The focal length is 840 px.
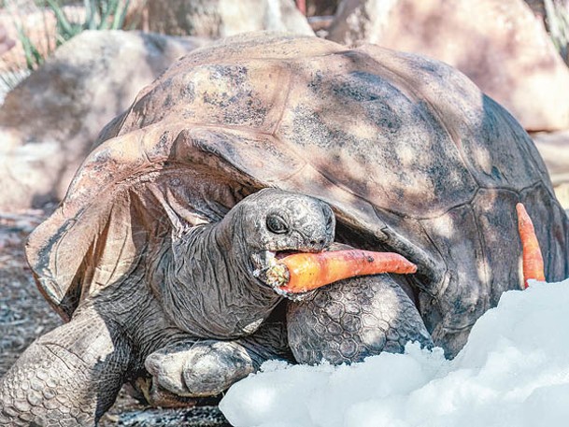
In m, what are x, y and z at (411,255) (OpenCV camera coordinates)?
(0.35, 0.11, 2.31)

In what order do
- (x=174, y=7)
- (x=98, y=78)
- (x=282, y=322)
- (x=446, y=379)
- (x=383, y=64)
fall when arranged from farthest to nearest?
(x=174, y=7) > (x=98, y=78) > (x=383, y=64) > (x=282, y=322) > (x=446, y=379)

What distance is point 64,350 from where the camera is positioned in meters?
2.51

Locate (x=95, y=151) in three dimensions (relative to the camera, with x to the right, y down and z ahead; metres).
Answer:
(-0.57, -0.19, 2.55)

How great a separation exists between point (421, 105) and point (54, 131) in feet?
13.9

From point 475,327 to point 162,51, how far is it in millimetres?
4988

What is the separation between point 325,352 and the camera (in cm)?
213

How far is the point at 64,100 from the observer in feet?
20.8

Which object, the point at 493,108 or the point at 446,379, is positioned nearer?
the point at 446,379

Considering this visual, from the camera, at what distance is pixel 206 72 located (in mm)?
2646

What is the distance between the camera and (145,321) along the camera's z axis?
262 centimetres

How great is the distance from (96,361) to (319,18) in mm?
9667

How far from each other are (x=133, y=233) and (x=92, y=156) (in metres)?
0.28

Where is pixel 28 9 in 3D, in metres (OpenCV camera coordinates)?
(-4.24, -3.37, 13.99)

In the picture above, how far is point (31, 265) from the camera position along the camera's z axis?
266 centimetres

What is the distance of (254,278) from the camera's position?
211 centimetres

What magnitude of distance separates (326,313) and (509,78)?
4758 mm

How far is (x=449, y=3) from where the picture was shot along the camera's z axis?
644cm

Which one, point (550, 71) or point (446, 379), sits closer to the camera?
point (446, 379)

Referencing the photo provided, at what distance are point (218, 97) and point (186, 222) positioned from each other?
1.35ft

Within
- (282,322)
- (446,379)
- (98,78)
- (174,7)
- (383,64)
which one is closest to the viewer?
(446,379)

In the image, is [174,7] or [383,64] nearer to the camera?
[383,64]

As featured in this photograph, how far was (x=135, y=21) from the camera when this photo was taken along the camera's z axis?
27.9 feet
